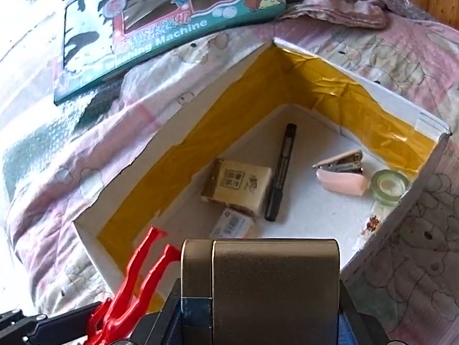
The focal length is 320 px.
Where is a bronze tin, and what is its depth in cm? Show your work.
Location: (260, 304)
Edges: (181, 306), (339, 306)
Size in the image = 339 - 181 = 158 px
Real size ≈ 5.1 cm
Distance = focal length * real size / size in the image = 320 * 5.1 / 158 = 10.3 cm
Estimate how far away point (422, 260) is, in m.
0.317
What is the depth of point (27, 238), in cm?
45.7
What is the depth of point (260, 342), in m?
0.096
